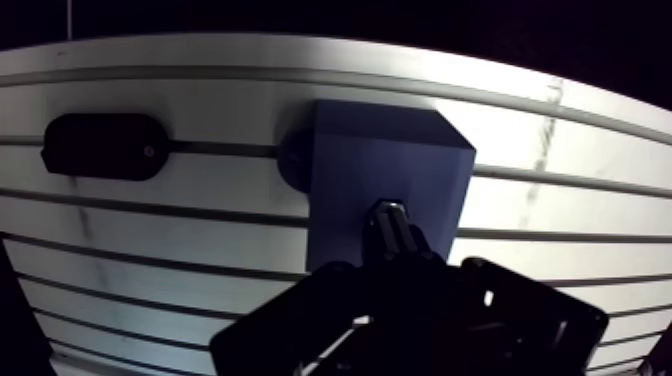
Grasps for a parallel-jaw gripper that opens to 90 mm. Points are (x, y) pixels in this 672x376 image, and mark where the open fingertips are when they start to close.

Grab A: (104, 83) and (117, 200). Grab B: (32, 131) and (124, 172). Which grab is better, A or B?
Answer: A

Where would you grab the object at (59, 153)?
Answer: [[97, 99], [108, 187]]

